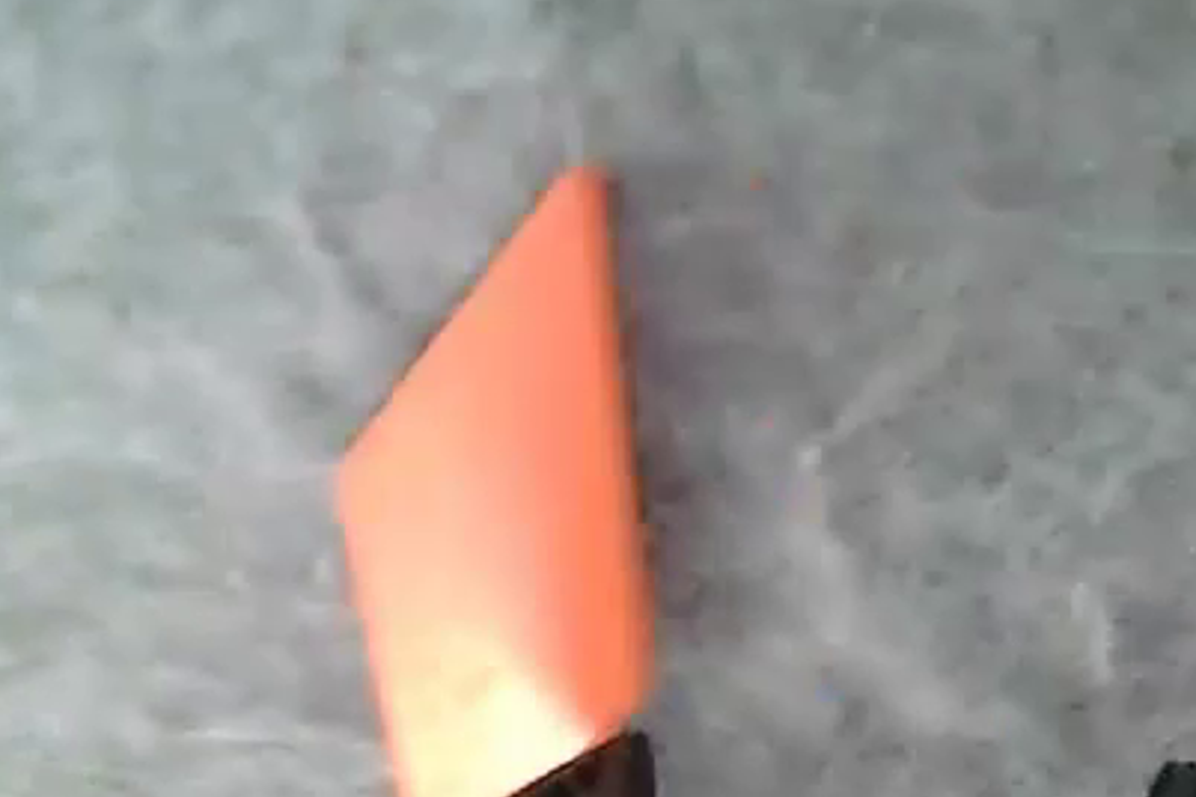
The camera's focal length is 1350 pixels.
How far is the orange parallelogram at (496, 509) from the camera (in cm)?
13.1
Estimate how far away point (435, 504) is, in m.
0.125
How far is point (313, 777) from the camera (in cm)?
13.8
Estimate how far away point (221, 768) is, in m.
0.139
